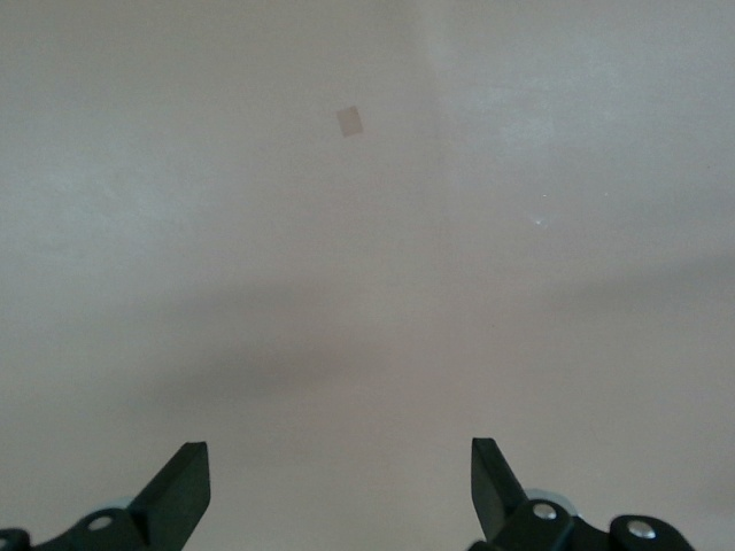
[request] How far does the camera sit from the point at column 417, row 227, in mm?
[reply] 518 mm.
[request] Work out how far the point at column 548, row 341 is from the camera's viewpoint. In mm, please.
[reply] 544 mm.
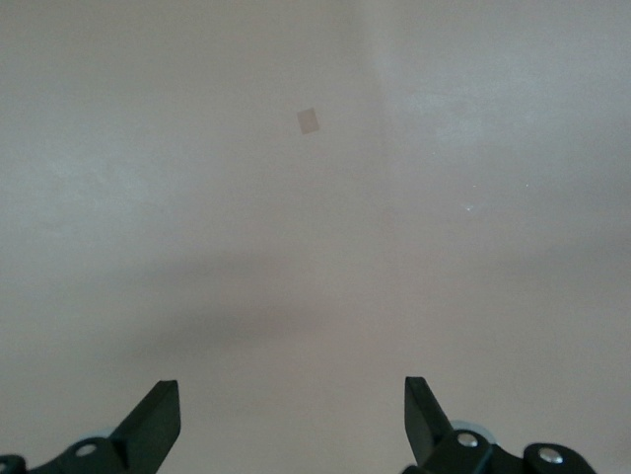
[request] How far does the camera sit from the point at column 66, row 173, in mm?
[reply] 518 mm.
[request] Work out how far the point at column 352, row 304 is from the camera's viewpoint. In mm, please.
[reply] 541 mm.
